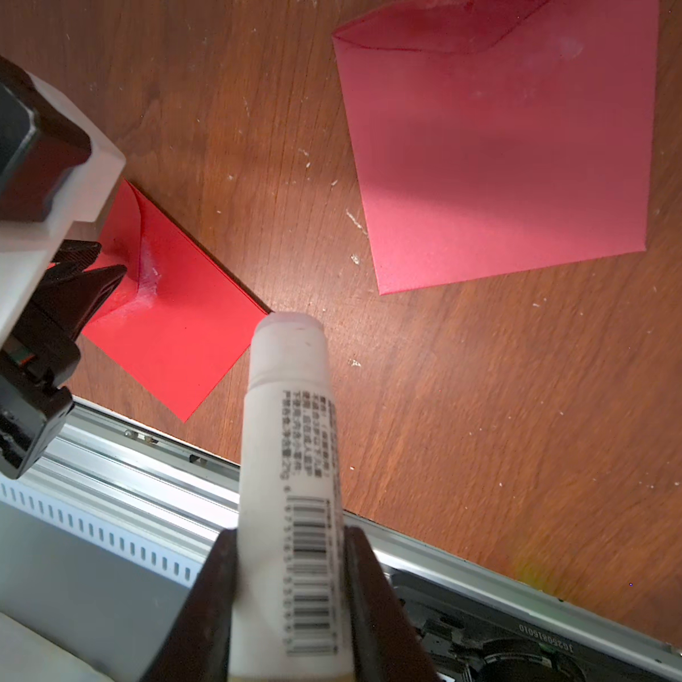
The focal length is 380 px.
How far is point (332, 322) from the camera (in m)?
0.21
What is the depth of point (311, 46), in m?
0.16
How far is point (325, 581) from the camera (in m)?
0.07
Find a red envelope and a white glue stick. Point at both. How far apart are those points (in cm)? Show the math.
Red envelope: pixel (502, 95), depth ≈ 14.9 cm
White glue stick: pixel (289, 612), depth ≈ 6.9 cm
Difference in the image plane ≈ 15.7 cm
Depth difference = 14.9 - 6.9 = 8.0 cm
Straight-line distance = √(difference in the image plane² + depth difference²) = √(15.7² + 8.0²) = 17.6 cm
